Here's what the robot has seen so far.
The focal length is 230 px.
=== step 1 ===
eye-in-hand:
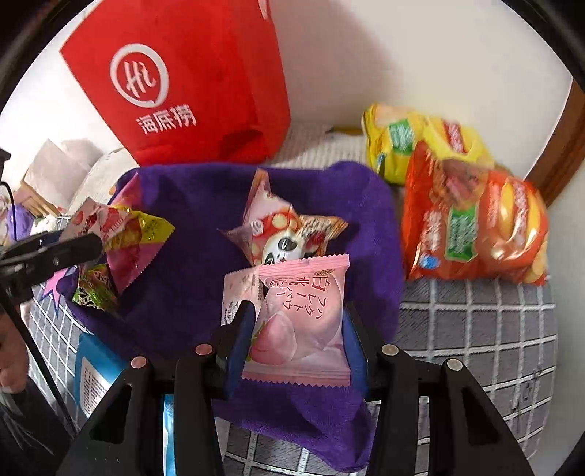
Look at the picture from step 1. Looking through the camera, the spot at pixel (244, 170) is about 20.5 cm away.
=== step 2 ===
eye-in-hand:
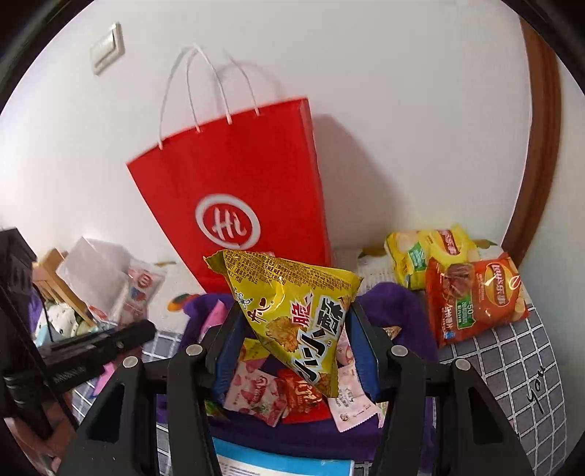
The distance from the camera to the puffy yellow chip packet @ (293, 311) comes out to 9.4 cm.
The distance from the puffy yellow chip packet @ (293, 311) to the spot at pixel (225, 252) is 3.9 cm.
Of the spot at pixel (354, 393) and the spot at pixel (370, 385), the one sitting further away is the spot at pixel (354, 393).
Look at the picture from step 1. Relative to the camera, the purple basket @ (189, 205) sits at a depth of 22.6 cm.
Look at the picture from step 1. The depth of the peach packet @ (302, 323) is 10.4 cm.
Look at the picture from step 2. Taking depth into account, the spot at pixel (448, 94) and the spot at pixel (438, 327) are 34.4 cm apart.
